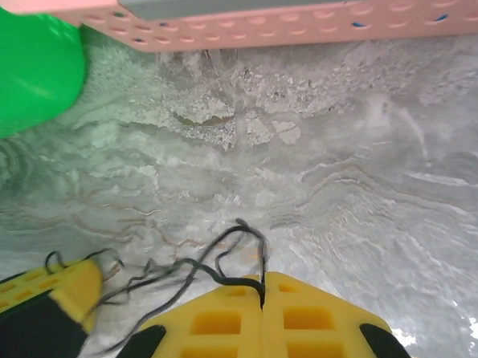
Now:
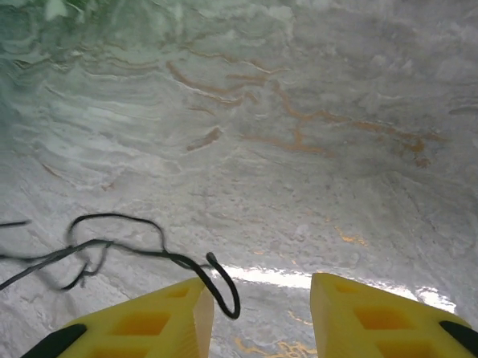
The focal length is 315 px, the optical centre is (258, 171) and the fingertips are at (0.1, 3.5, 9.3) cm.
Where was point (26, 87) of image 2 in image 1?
out of view
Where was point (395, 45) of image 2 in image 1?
[225, 185]
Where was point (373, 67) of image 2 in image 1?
[216, 202]
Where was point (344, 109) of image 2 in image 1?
[203, 236]
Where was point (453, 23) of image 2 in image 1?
[256, 168]
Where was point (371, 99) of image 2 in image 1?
[219, 225]
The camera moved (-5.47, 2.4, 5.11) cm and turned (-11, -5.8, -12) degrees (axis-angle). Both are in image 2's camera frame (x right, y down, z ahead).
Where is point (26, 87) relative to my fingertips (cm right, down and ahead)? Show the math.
In image 1: out of view, so can't triangulate
Estimated depth ≈ 23.1 cm
Right of the camera ≈ -17.3 cm
Down from the camera ≈ -6.3 cm
Offset = (right, down, depth) − fingertips = (-17.3, -6.3, 23.1) − (0.1, 3.5, 9.3) = (-17.4, -9.8, 13.8) cm
Between the fingers? no
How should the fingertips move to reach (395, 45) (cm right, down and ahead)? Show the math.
In image 1: (225, 185)
Lens distortion: small
Without the rotation = (225, 185) rotated by (11, 5.8, 12) degrees = (261, 121)
Parallax in x = 261 − 395 = -134 px
Pixels from centre = 261 − 258 = 3 px
Depth = (focal length × move right − pixels from centre × move ahead) / parallax = (315 × (-5.47) − 3 × 5.11) / (-134) = (-1723.05 − 15.33) / (-134) = -1738.38 / (-134) = 13.0 cm
Right of the camera = (x − centre x) × depth / focal length = (395 − 258) × 13.0 / 315 = 5.7 cm
Down from the camera = (y − centre y) × depth / focal length = (45 − 171) × 13.0 / 315 = -5.2 cm
Offset = (right, down, depth) − fingertips = (5.7, -5.2, 13.0) − (0.1, 3.5, 9.3) = (5.6, -8.7, 3.7) cm
Between the fingers? no
